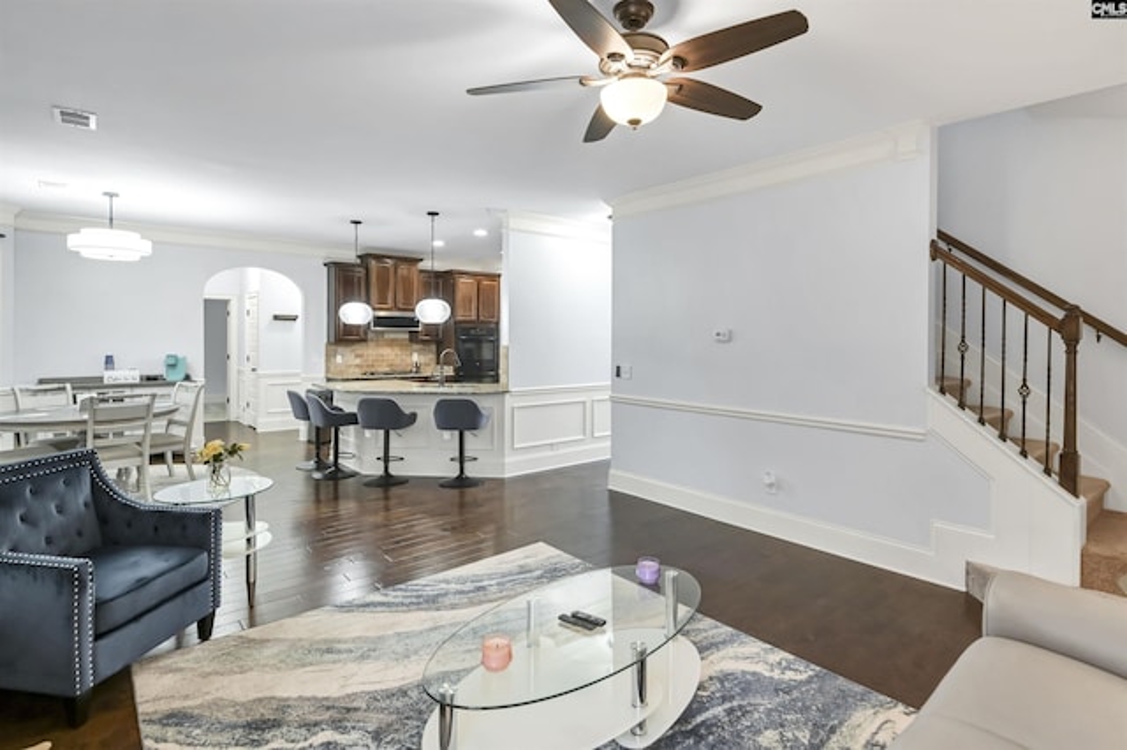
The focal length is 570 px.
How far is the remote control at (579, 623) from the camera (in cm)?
218.8
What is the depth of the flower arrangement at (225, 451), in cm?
325.2
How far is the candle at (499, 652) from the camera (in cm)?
187.6
